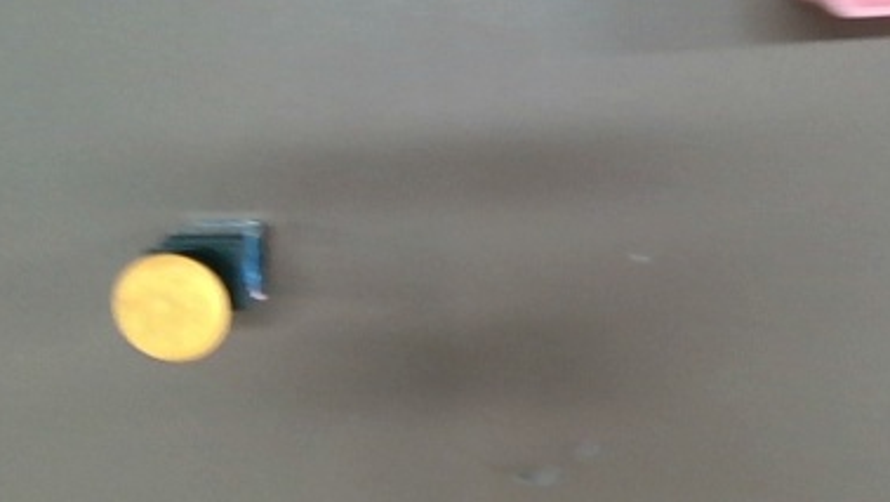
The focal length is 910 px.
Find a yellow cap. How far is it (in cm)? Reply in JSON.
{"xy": [170, 302], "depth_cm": 31.5}
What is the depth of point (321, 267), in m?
0.392
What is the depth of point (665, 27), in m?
0.371
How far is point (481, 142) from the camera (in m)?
0.381
